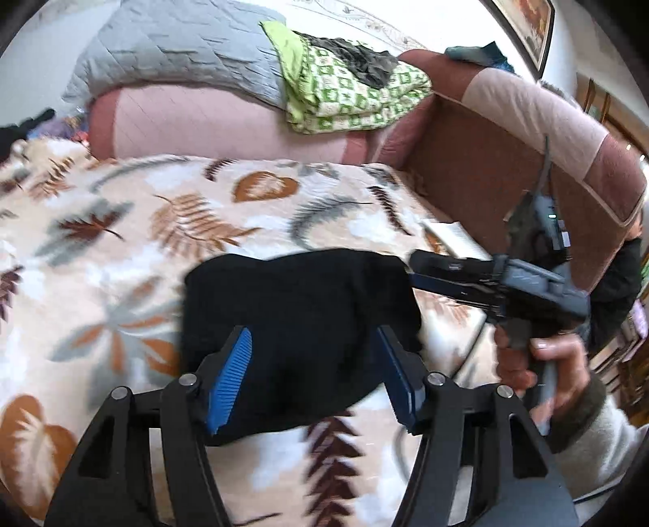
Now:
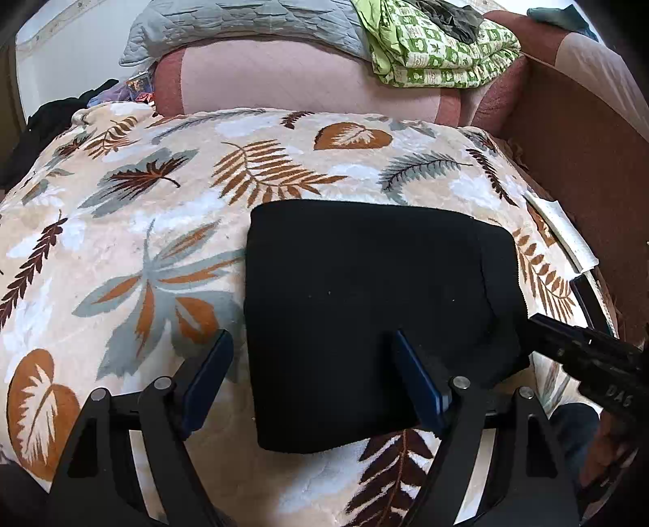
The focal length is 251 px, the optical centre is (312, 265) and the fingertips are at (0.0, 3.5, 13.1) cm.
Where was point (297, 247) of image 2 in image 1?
[230, 297]
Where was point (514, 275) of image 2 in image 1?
[409, 295]
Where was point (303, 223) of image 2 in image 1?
[232, 274]
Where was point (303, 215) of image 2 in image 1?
[231, 268]
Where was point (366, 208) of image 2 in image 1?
[279, 256]
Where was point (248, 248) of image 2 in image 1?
[189, 297]
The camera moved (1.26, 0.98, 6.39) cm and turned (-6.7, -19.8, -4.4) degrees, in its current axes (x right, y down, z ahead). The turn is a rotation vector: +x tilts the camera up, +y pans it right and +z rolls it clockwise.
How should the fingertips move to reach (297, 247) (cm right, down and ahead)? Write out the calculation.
In image 1: (230, 297)
Lens distortion: too large to triangulate
Estimated depth ≈ 14.7 cm
Right of the camera = (x - centre x) · depth / focal length = (297 - 312) · 14.7 / 251 = -0.9 cm
Down from the camera = (y - centre y) · depth / focal length = (247 - 265) · 14.7 / 251 = -1.1 cm
From the fingertips = (right, down, depth) - fingertips = (-0.9, -1.1, 14.7) - (0.0, 3.5, 13.1) = (-0.9, -4.6, 1.6) cm
If I closed now, would that point be between the fingertips? no
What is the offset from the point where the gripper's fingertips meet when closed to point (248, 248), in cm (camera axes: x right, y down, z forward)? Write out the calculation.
In image 1: (189, 297)
Lens distortion: too large to triangulate
Estimated depth ≈ 15.4 cm
Right of the camera = (x - centre x) · depth / focal length = (248 - 312) · 15.4 / 251 = -3.9 cm
Down from the camera = (y - centre y) · depth / focal length = (248 - 265) · 15.4 / 251 = -1.0 cm
From the fingertips = (right, down, depth) - fingertips = (-3.9, -1.0, 15.4) - (0.0, 3.5, 13.1) = (-3.9, -4.5, 2.3) cm
If I closed now, would that point be between the fingertips? no
